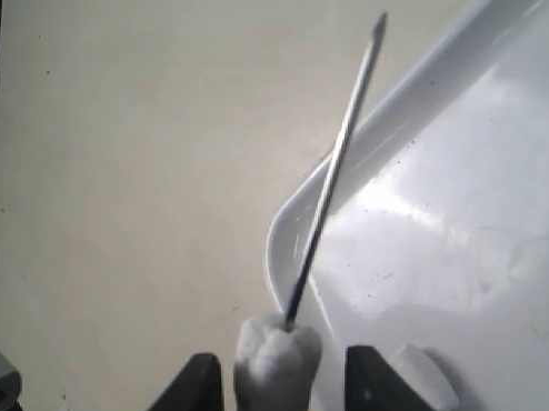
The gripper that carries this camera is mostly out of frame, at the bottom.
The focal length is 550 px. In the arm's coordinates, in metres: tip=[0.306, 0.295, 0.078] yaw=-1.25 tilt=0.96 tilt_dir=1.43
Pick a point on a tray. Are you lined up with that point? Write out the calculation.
Tray: at (477, 244)
Going straight down, the gripper lands at: (495, 355)
Error right in the picture ≈ -0.007 m
Error up in the picture ≈ 0.036 m
Picture right, in the arm's axes = (cos(yaw), sin(yaw)) = (cos(-1.25), sin(-1.25)) = (0.315, -0.949)
Picture up, in the arm's axes = (-sin(yaw), cos(yaw)) = (0.949, 0.315)
Move = error right × picture right + error up × picture up = -0.007 × (0.315, -0.949) + 0.036 × (0.949, 0.315) = (0.032, 0.018) m
Goal = tip + move = (0.306, 0.295) + (0.032, 0.018) = (0.338, 0.313) m
Distance to move = √(0.032² + 0.018²) = 0.037 m
Lined up (within 0.02 m)? 0.037 ≥ 0.02, so no
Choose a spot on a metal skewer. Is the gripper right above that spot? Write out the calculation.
Metal skewer: at (379, 30)
Going straight down, the gripper lands at: (495, 355)
Error right in the picture ≈ -0.048 m
Error up in the picture ≈ 0.119 m
Picture right, in the arm's axes = (cos(yaw), sin(yaw)) = (cos(-1.25), sin(-1.25)) = (0.315, -0.949)
Picture up, in the arm's axes = (-sin(yaw), cos(yaw)) = (0.949, 0.315)
Move = error right × picture right + error up × picture up = -0.048 × (0.315, -0.949) + 0.119 × (0.949, 0.315) = (0.098, 0.083) m
Goal = tip + move = (0.306, 0.295) + (0.098, 0.083) = (0.404, 0.378) m
Distance to move = √(0.098² + 0.083²) = 0.128 m
Lined up (within 0.02 m)? 0.128 ≥ 0.02, so no
